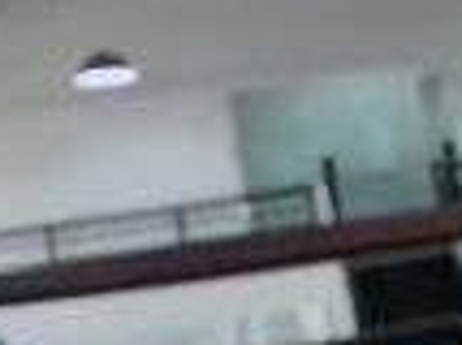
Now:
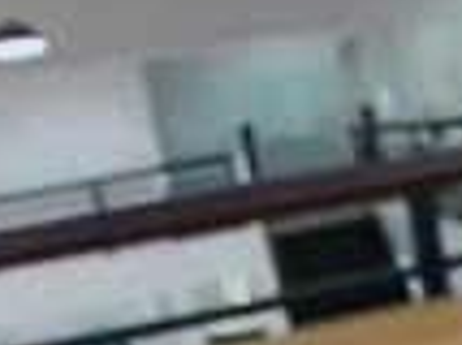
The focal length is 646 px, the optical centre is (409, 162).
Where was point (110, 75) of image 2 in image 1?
[197, 104]
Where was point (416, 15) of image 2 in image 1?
out of view
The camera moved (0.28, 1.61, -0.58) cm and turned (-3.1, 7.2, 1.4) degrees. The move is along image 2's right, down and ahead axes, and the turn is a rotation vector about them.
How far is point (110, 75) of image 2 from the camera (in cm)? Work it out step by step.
Same point in image 1: (197, 104)
Lens distortion: too large to triangulate
Estimated depth ≈ 588.4 cm
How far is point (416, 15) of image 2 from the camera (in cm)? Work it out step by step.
Same point in image 1: out of view, so can't triangulate
Estimated depth ≈ 621.1 cm
